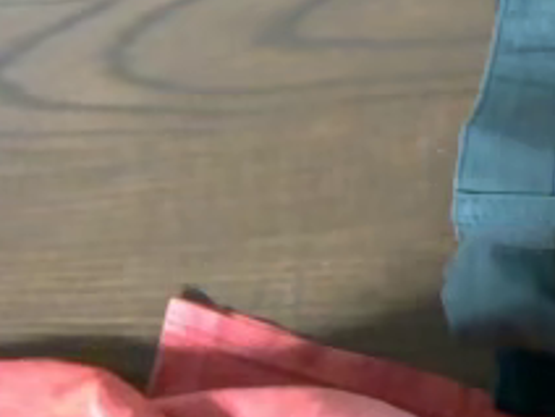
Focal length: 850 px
[request] Is point [19, 108] more in the foreground than point [339, 82]?
A: Yes B: No
[reply] B
[request] Which is more close to camera, point [82, 116] or point [323, 90]?
A: point [82, 116] B: point [323, 90]
[reply] B
[request] what depth is point [373, 45] at
A: 2.20 m B: 1.00 m C: 0.46 m
[reply] C
[request] What's the depth to point [252, 357]?
A: 1.15 m B: 0.44 m C: 1.85 m D: 0.71 m
[reply] B
[request] Estimate the distance from the camera to point [373, 308].
A: 0.22 m B: 0.42 m C: 0.79 m
[reply] B
